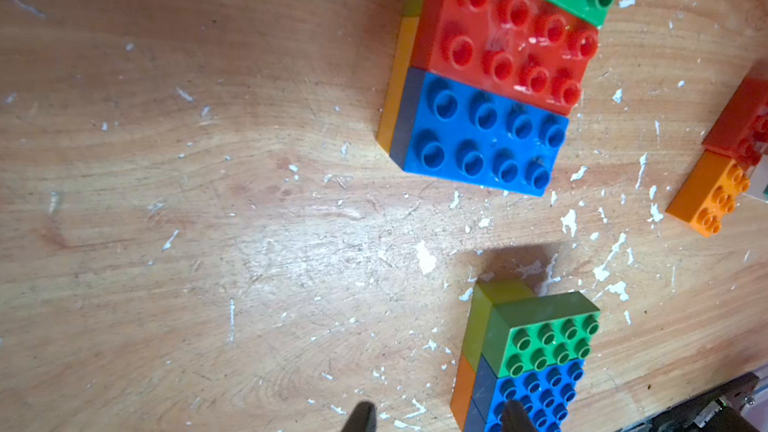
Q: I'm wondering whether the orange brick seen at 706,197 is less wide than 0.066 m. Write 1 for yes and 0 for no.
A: 1
